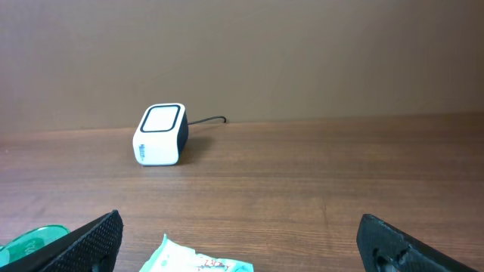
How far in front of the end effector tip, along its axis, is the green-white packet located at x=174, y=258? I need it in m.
Roughly 0.108 m
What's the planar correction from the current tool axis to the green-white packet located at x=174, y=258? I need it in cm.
7.0 cm to the left and 15.4 cm down
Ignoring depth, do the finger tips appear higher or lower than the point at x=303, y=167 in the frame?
Lower
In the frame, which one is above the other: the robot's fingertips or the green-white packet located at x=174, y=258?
The robot's fingertips
